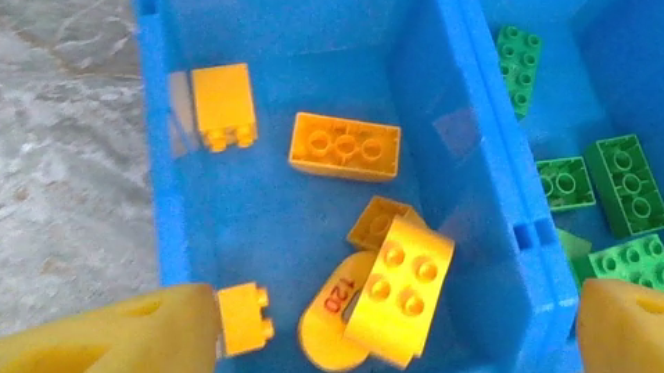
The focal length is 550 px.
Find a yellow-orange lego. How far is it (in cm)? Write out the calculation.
Pixel: (222, 89)
Endpoints: (219, 67), (229, 144)
Size in pixels = sqrt((229 - 219)**2 + (144 - 67)**2) = 78 px
Actual size ~ 4.6 cm
Depth = focal length * actual size / size in pixels = 550 * 4.6 / 78 = 32.4 cm
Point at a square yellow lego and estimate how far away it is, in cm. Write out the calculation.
Pixel: (240, 301)
Endpoints: (239, 284), (251, 349)
Size in pixels = sqrt((251 - 239)**2 + (349 - 284)**2) = 66 px
Actual size ~ 3.2 cm
Depth = focal length * actual size / size in pixels = 550 * 3.2 / 66 = 26.7 cm
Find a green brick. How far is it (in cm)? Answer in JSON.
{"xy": [628, 193], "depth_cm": 35.3}
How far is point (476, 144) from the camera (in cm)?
25.4
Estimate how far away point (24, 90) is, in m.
0.33
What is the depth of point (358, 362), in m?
0.27
